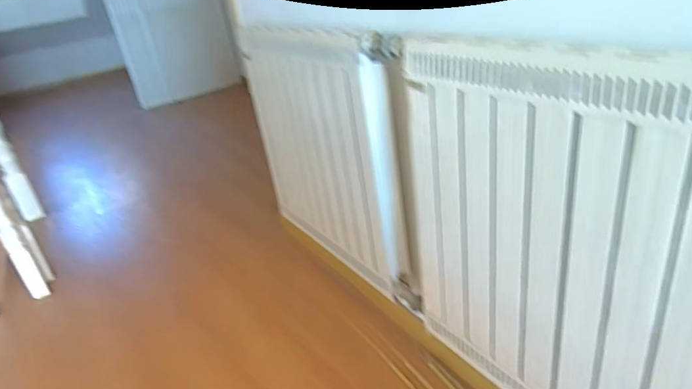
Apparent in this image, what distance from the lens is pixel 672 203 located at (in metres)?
0.528

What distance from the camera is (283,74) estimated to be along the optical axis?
4.235 ft

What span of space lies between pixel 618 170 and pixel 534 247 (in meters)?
0.194

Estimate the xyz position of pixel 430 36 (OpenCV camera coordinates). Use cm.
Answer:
(13.5, -25.2, 76.7)

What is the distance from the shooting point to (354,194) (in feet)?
3.877

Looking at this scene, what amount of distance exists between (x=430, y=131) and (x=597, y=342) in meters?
0.413

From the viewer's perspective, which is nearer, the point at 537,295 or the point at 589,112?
the point at 589,112

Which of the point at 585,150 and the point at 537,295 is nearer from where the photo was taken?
the point at 585,150

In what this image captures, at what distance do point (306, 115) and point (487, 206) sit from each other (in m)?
0.623

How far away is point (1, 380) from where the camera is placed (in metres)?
1.556

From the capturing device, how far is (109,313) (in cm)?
170.9

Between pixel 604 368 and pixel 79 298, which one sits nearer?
pixel 604 368

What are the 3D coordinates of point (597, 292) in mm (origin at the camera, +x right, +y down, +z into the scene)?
(344, 134, 658)

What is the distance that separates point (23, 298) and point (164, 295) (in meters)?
0.651

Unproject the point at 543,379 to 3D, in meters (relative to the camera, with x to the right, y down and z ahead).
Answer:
(0.337, 0.316, 0.818)

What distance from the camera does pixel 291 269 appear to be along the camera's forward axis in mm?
1656

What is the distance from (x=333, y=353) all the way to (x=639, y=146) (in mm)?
975

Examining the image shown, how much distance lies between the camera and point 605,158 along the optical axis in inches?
22.75

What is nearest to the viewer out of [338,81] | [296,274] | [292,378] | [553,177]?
[553,177]

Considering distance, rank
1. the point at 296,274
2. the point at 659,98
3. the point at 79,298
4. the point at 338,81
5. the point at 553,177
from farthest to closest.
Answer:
the point at 79,298 > the point at 296,274 > the point at 338,81 > the point at 553,177 > the point at 659,98

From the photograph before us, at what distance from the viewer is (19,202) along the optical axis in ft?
8.103

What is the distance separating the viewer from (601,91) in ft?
1.801

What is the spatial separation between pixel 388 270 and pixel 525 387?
41.9 centimetres
